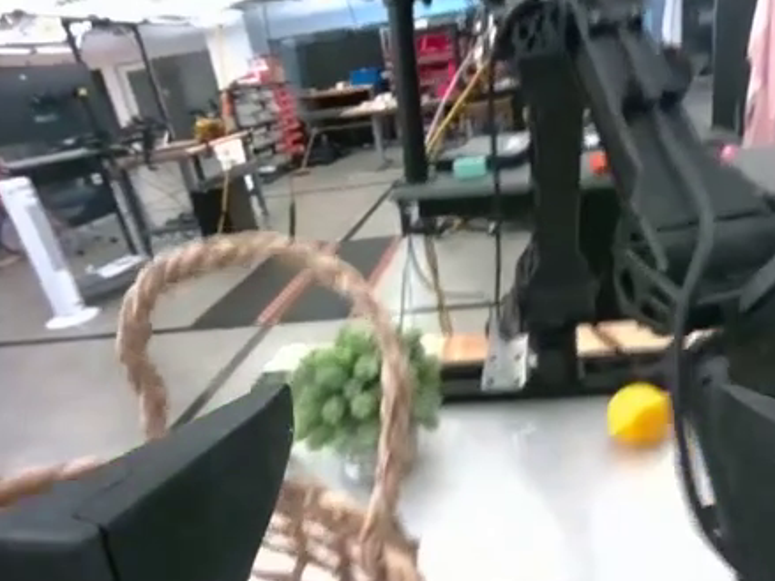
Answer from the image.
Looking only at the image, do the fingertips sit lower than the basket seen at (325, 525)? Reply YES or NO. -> NO.
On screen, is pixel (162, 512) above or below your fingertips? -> Pixel (162, 512) appears below the fingertips in the frame.
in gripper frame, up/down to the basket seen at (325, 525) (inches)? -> Looks like 4.8 inches down.
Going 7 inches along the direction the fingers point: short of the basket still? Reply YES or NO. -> NO.
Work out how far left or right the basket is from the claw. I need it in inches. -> Looks like 2.6 inches to the left.
